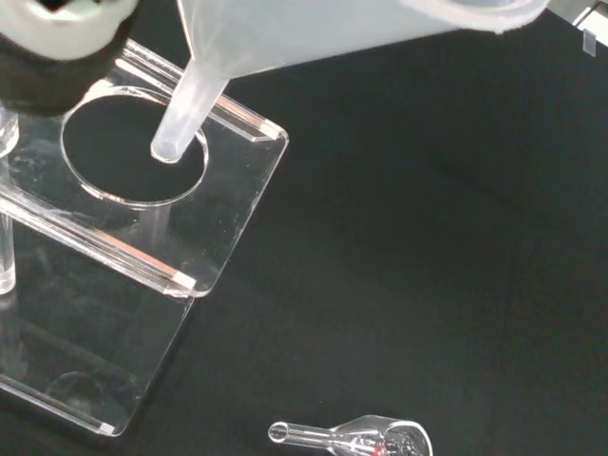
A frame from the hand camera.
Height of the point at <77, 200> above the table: 18.1 cm
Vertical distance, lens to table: 34.4 cm
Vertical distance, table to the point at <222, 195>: 18.3 cm
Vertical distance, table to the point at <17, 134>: 18.0 cm
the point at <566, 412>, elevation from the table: 0.0 cm
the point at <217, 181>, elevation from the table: 18.2 cm
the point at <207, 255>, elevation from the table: 18.4 cm
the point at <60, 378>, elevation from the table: 0.0 cm
